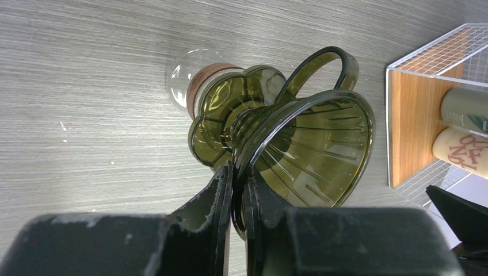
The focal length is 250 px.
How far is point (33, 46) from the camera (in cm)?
23.7
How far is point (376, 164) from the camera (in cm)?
53.0
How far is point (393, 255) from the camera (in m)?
0.030
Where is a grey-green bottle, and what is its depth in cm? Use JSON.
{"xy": [465, 102], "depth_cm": 47.0}
